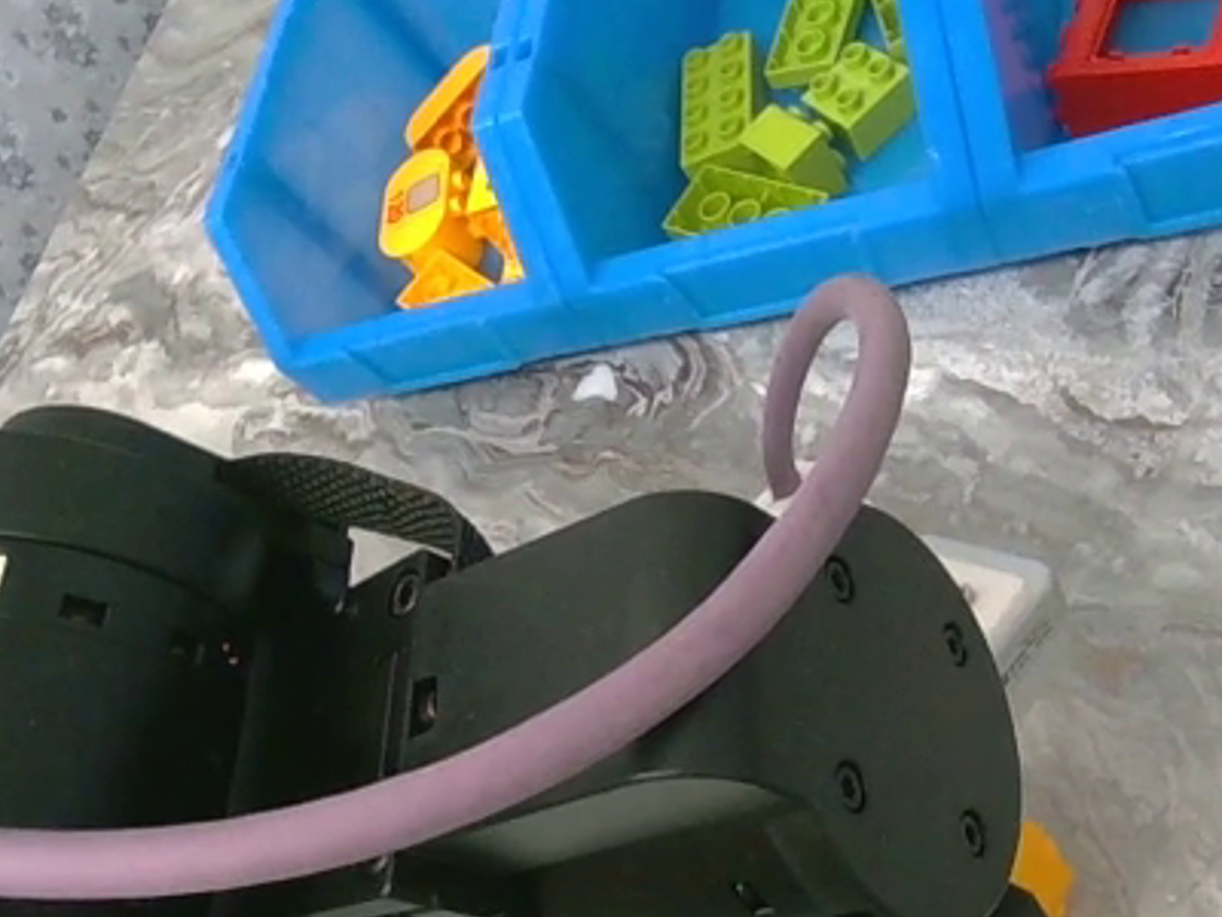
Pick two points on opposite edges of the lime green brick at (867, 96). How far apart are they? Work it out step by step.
Actual size ≈ 3.5 cm
Endpoints: (838, 65), (899, 130)
Size in pixels = √((899 - 838)² + (130 - 65)²) = 89 px
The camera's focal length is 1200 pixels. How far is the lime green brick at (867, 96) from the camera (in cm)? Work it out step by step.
Distance = focal length × actual size / size in pixels = 1200 × 3.5 / 89 = 47.2 cm
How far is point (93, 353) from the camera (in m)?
0.737
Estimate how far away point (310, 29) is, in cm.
52.9
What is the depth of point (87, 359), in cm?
73.8
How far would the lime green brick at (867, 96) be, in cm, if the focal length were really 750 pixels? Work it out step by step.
Distance = focal length × actual size / size in pixels = 750 × 3.5 / 89 = 29.5 cm
